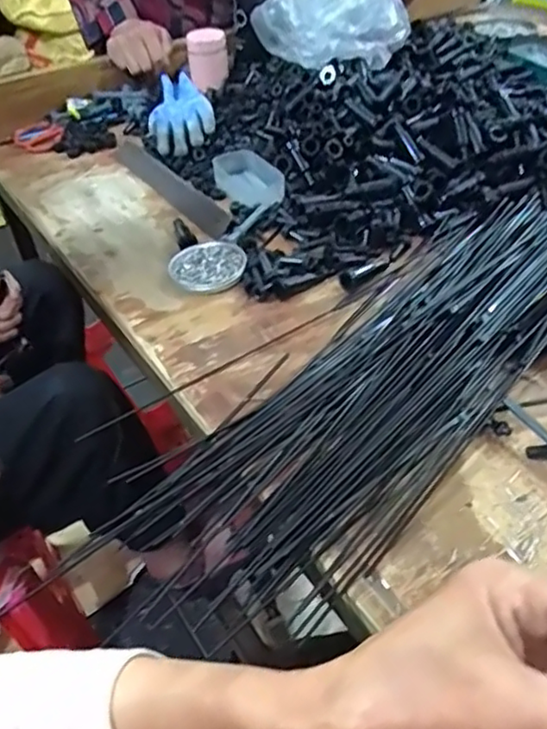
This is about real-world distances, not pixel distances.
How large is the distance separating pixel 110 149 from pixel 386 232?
0.491 m

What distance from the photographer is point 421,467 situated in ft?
1.656

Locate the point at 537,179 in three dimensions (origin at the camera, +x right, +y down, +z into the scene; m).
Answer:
(0.315, -0.220, 0.785)

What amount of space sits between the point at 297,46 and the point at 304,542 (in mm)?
844

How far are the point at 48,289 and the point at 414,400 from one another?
0.539m

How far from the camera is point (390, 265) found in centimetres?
74.3

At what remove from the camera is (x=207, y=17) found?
1137mm

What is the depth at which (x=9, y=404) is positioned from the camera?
0.725 m

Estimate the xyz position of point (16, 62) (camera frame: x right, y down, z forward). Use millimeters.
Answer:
(-779, -911, 1977)

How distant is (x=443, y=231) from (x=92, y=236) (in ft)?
1.441

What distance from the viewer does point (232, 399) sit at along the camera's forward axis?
1.954 feet

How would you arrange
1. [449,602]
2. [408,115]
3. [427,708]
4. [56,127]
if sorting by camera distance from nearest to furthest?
[427,708]
[449,602]
[408,115]
[56,127]

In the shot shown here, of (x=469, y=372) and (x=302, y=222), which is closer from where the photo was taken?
(x=469, y=372)

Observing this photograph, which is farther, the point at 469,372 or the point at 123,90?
the point at 123,90

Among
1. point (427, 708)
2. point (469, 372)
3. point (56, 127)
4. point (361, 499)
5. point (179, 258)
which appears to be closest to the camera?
point (427, 708)

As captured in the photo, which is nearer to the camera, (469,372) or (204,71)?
(469,372)

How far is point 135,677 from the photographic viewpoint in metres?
0.271

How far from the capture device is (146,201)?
889 mm

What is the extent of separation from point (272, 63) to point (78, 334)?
59.6 cm

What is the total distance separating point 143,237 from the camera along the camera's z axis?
2.690ft

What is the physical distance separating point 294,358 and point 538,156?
412 mm

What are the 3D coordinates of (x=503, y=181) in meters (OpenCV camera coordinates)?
(0.280, -0.221, 0.801)

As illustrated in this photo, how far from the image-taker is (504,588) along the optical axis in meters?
0.222
